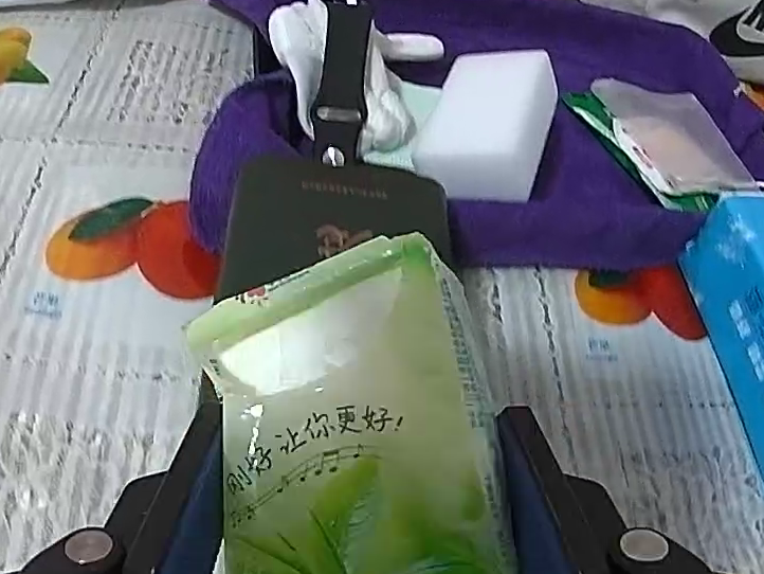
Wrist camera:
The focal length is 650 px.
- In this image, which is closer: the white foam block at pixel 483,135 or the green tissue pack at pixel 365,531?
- the green tissue pack
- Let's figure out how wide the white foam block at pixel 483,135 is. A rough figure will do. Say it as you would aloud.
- five centimetres
